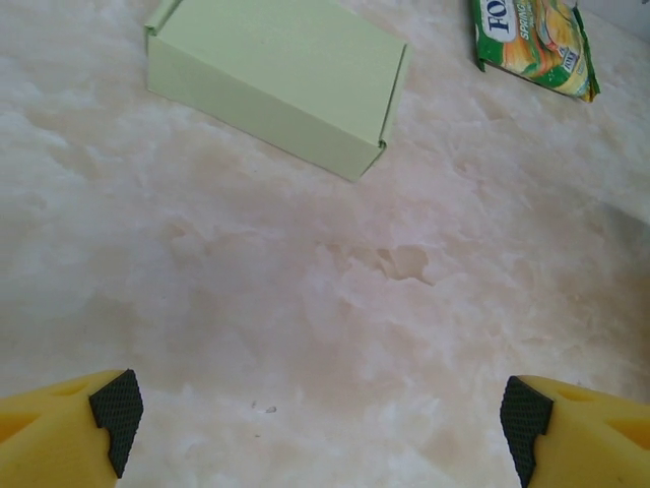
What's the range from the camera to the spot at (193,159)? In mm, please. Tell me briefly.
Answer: Maybe 242 millimeters.
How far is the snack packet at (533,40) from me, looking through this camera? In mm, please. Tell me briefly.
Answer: About 387 millimeters from the camera.
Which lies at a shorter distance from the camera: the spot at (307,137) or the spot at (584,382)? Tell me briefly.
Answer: The spot at (307,137) is closer.
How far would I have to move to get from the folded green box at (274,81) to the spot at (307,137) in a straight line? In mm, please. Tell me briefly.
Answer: It's about 38 millimeters.
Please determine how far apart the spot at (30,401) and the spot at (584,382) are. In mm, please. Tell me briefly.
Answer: approx 337 millimeters
